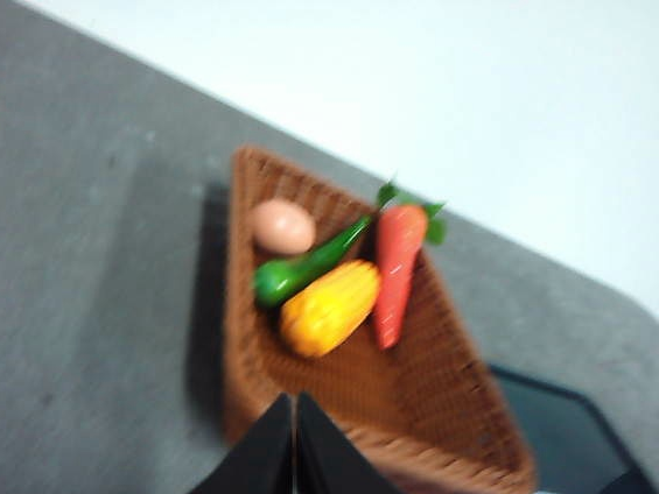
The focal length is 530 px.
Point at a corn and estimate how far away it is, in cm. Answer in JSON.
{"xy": [321, 315], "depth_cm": 33.1}
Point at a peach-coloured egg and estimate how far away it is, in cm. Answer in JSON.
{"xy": [284, 230], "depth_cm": 42.2}
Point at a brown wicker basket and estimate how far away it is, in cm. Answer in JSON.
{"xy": [419, 404], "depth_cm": 37.2}
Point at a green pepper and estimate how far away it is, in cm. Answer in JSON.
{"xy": [281, 279], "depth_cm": 35.9}
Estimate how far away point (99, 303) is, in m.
0.321
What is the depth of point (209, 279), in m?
0.397
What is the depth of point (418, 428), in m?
0.360
